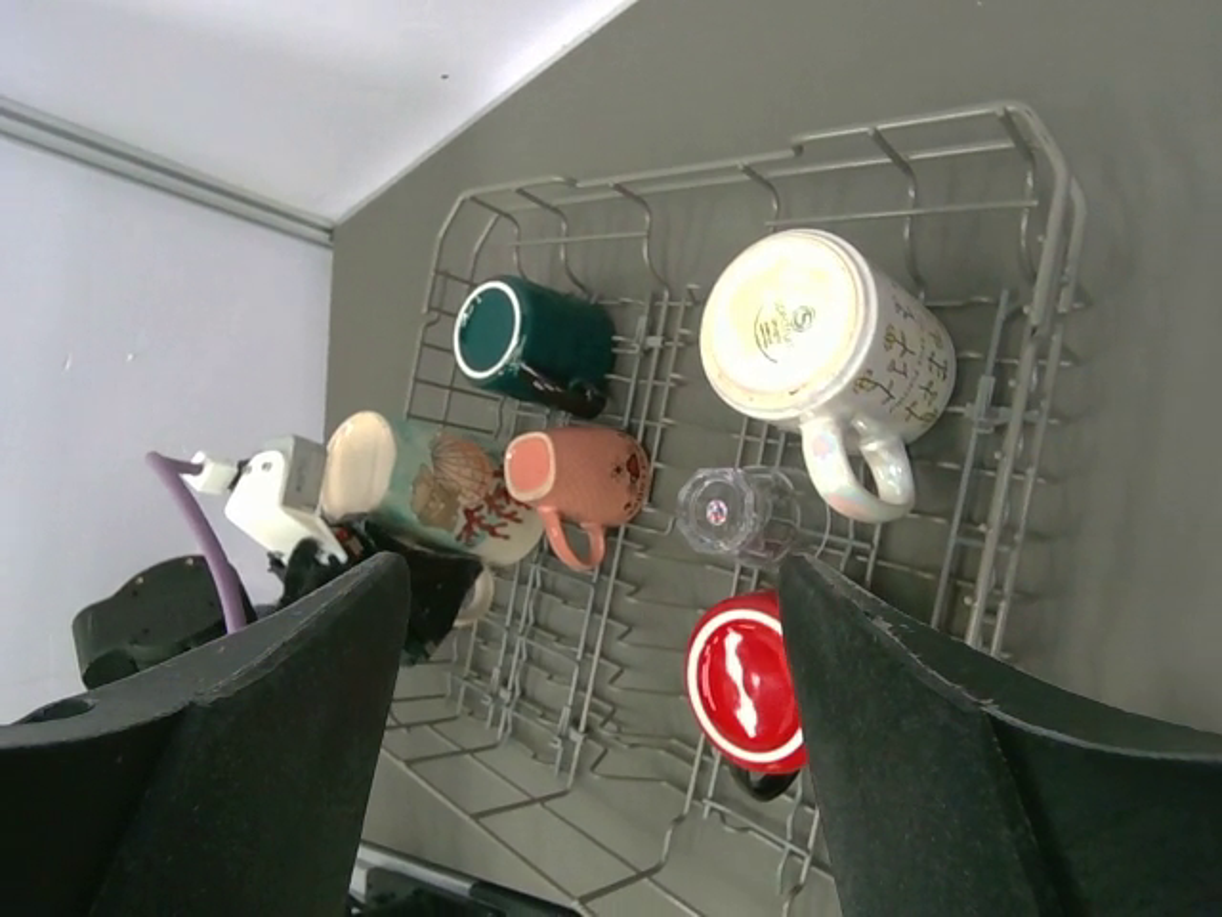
(1) If the camera's view of one object were obstructed by the other after lining them up, which would be getting obstructed, the cup or the dark teal mug?
A: the dark teal mug
B: the cup
Solution: A
(2) If the cup tows the dark teal mug behind it, which way is the pair heading in the image, right or left?
A: left
B: right
Solution: B
(3) If the dark teal mug drifted to the left in the image, would it gain clearance from the cup?
A: yes
B: no
Solution: A
